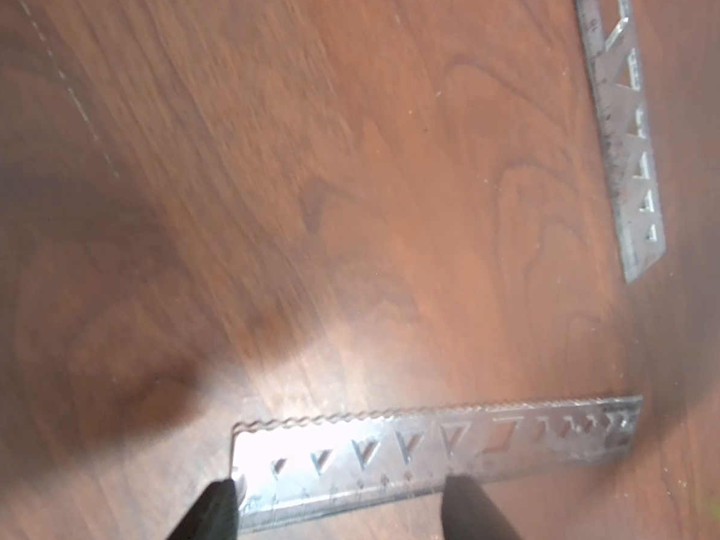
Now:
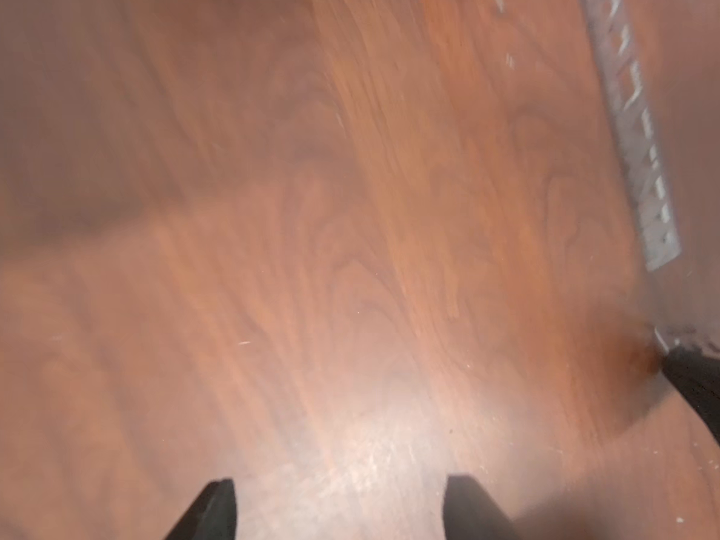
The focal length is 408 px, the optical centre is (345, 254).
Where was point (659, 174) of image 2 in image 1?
[645, 146]
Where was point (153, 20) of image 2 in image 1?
out of view
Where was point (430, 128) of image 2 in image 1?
[291, 108]
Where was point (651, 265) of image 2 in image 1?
[631, 274]
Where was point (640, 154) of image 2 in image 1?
[623, 119]
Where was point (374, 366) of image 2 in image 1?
hidden
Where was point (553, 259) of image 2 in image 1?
[508, 295]
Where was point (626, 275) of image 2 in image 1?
[601, 294]
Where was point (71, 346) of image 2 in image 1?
out of view
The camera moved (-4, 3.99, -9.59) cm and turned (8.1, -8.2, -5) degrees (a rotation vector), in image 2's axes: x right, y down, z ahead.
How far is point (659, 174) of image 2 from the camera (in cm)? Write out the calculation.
In image 1: (645, 146)
Lens distortion: small
With the camera's turn undone = (645, 146) rotated by (-8.1, 8.2, 5) degrees = (744, 228)
Shift in x = 744 − 659 = 85 px
Pixels from centre = 744 − 345 = 399 px
Depth = (focal length × move right − pixels from centre × move ahead) ÷ shift = (408 × (-4) − 399 × (-9.59)) ÷ 85 = (-1632 − (-3826.41)) ÷ 85 = 2194.41 ÷ 85 = 25.8 cm
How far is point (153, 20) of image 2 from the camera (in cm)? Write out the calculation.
In image 1: out of view, so can't triangulate
Estimated depth ≈ 17.2 cm
